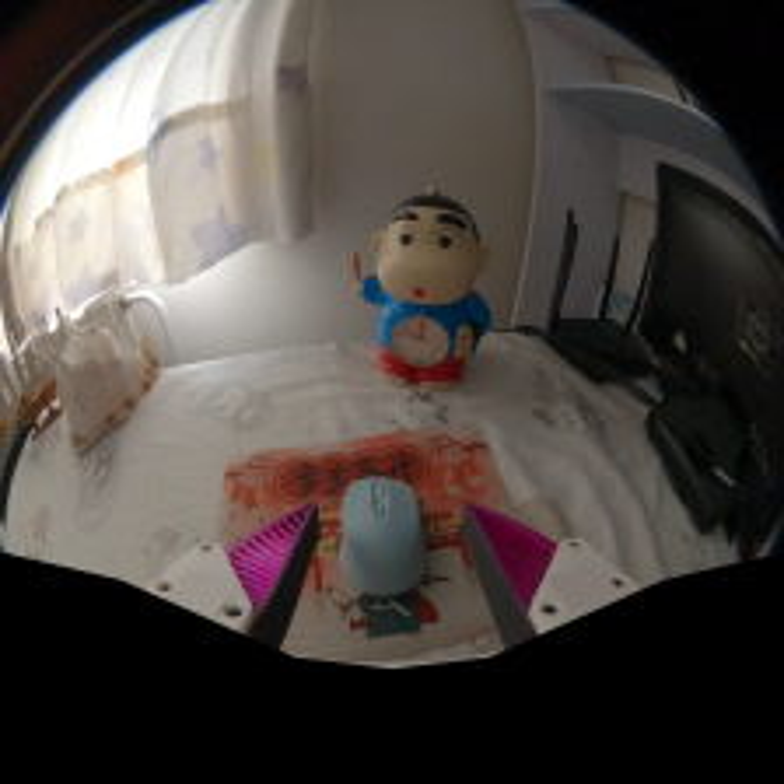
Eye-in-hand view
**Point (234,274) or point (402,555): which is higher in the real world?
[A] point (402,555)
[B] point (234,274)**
[B] point (234,274)

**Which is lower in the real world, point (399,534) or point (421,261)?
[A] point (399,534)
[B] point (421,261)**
[A] point (399,534)

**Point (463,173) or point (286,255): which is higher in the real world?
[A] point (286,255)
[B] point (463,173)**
[B] point (463,173)

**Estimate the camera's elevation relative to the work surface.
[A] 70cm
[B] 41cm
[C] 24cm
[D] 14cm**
[C] 24cm

